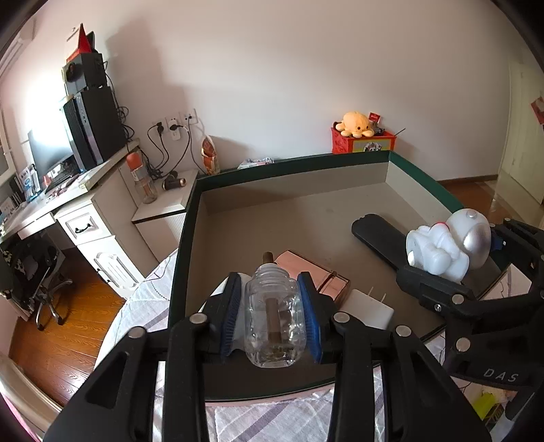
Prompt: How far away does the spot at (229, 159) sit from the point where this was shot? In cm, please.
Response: Its depth is about 112.5 centimeters.

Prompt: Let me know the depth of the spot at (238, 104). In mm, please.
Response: I'd say 950 millimeters.

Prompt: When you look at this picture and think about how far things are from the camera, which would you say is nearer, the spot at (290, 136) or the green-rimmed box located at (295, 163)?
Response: The green-rimmed box located at (295, 163) is closest.

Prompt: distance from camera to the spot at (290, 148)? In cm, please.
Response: 114.0 centimeters.

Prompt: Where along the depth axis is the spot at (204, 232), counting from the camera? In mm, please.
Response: 226 millimeters.

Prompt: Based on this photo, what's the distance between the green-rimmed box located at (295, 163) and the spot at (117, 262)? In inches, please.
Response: About 36.9 inches.

